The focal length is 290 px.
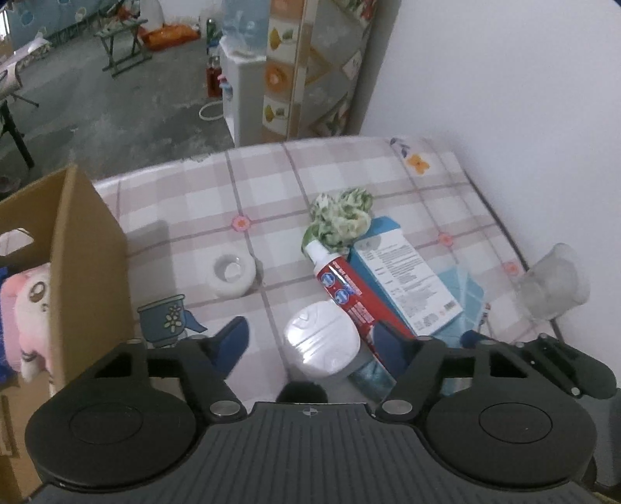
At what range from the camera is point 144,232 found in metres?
0.269

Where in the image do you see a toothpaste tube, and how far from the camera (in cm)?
[349, 286], 22.3 cm

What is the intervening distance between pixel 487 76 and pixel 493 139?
0.315 ft

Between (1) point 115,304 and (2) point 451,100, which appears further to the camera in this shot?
(2) point 451,100

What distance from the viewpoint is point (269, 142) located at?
0.697 m

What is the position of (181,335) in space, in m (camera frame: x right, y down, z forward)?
(-0.112, 0.068, 0.226)

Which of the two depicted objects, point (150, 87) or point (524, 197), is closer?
point (524, 197)

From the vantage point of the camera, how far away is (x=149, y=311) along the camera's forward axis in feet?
0.764

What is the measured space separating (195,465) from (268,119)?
70.4 centimetres

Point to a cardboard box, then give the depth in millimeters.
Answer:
(84, 271), 162 millimeters

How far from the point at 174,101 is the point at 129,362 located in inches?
53.31

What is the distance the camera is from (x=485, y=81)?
0.307 metres

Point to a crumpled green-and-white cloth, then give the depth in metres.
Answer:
(342,216), 0.236 metres

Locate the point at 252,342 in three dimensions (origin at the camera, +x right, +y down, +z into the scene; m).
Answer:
(-0.050, 0.073, 0.235)

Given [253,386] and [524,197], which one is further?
[524,197]

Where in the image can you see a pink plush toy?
(27,310)

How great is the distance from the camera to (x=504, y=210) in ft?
1.160

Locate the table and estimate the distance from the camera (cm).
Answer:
(186, 201), 29.3 cm

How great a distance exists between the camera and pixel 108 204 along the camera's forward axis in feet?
0.919

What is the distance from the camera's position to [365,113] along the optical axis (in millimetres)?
616

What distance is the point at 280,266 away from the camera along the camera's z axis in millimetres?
274

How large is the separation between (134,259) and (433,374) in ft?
0.921
